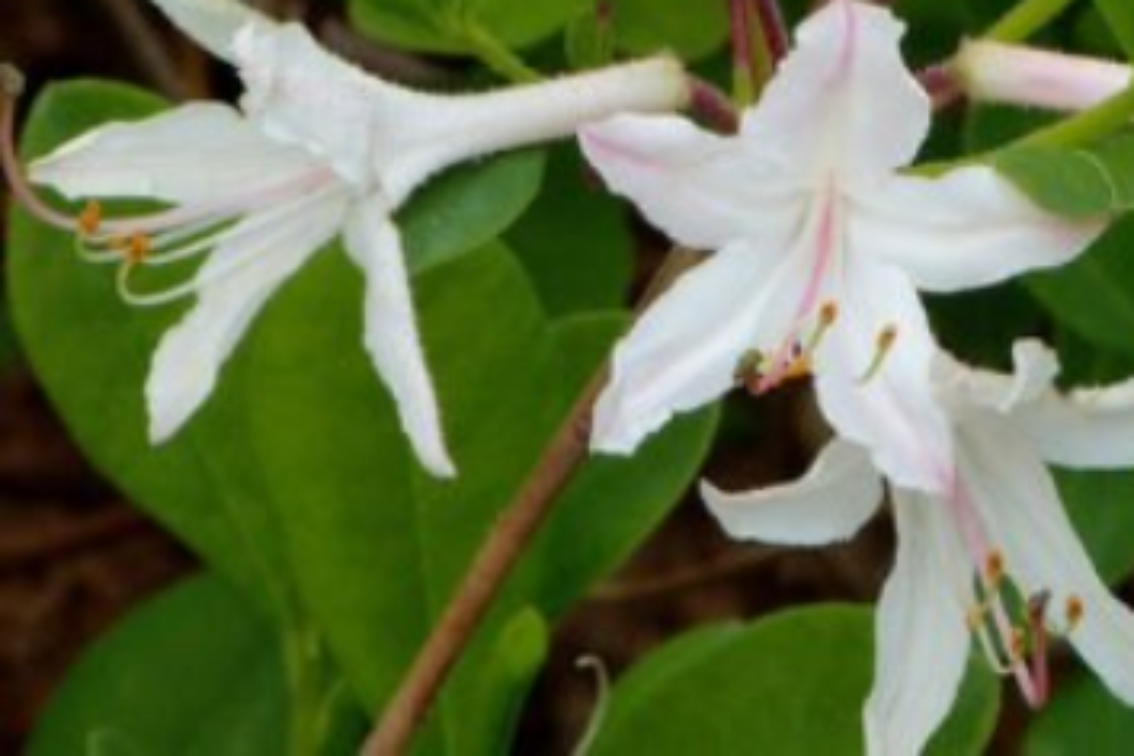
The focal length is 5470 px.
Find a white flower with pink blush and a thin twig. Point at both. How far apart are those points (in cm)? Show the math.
White flower with pink blush: pixel (1004, 533), depth ≈ 37.3 cm
Thin twig: pixel (504, 546), depth ≈ 37.4 cm
Difference in the image plane ≈ 3.4 cm
Depth difference = 37.4 − 37.3 = 0.1 cm
Total distance = √(difference in the image plane² + depth difference²) = √(3.4² + 0.1²) = 3.4 cm
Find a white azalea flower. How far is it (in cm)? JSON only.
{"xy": [296, 184], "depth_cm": 36.3}
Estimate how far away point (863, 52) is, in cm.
34.0
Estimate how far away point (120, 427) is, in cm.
42.1
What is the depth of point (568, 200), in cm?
46.3
